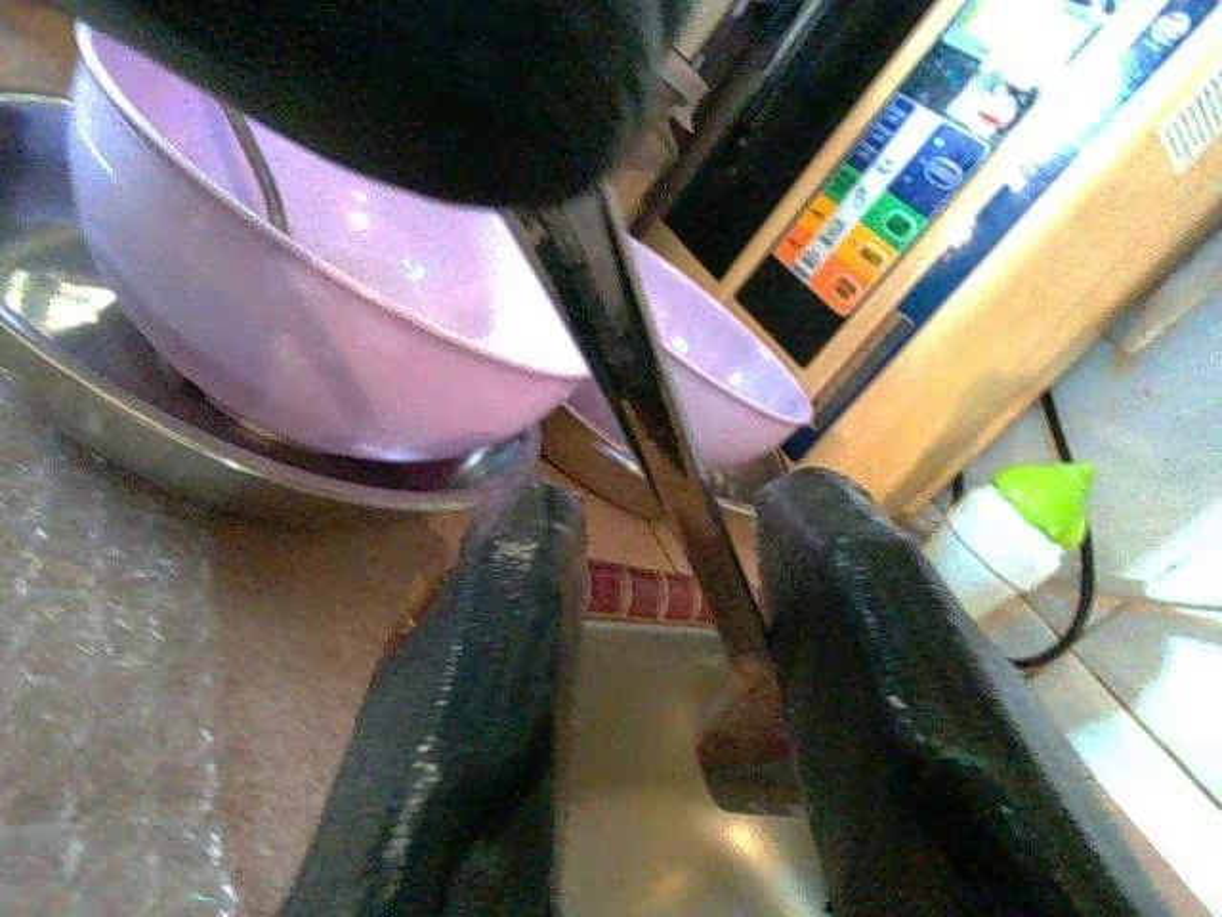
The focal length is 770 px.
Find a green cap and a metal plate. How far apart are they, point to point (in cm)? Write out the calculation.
Green cap: pixel (1051, 495), depth ~ 35.1 cm
Metal plate: pixel (111, 405), depth ~ 13.9 cm
Difference in the image plane ~ 29.5 cm
Depth difference = 35.1 - 13.9 = 21.2 cm
Straight-line distance = sqrt(difference in the image plane**2 + depth difference**2) = sqrt(29.5**2 + 21.2**2) = 36.3 cm
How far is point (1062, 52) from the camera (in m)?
0.327
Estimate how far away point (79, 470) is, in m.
0.161
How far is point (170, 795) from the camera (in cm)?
12.4
